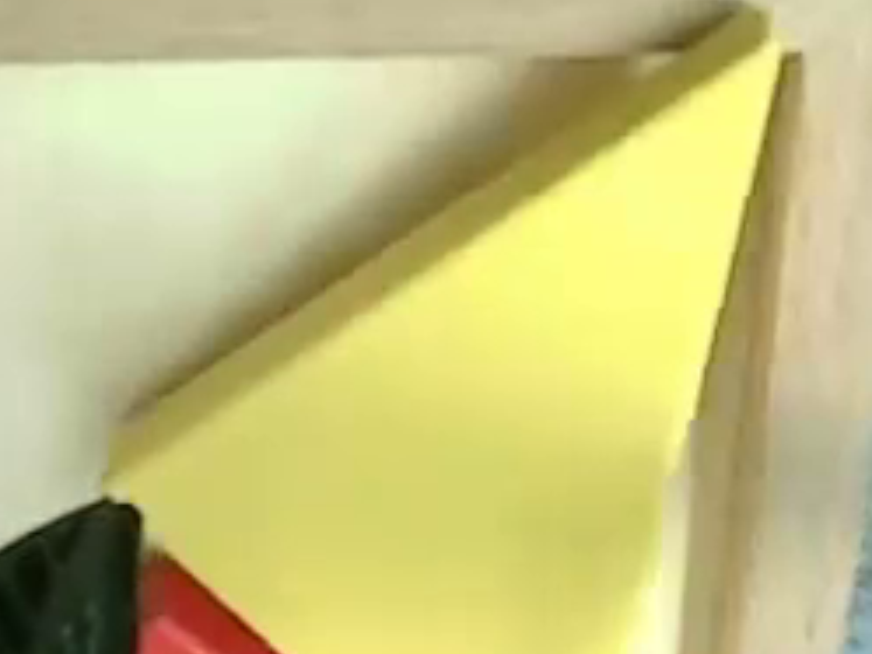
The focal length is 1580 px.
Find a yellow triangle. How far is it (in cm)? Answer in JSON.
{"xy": [411, 477], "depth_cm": 13.8}
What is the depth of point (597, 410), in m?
0.134
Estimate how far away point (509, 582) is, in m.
0.143
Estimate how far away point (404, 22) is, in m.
0.121
